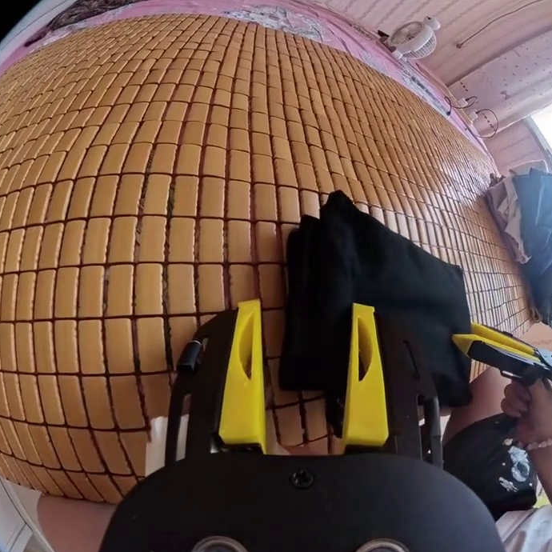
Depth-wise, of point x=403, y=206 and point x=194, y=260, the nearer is point x=194, y=260.
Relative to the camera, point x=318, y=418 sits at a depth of 6.3 inches.
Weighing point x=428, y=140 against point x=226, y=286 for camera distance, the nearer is point x=226, y=286.
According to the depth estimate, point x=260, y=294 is 6.9 inches from the camera.
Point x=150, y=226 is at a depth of 6.3 inches.
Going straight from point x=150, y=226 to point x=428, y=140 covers 22.5 inches.
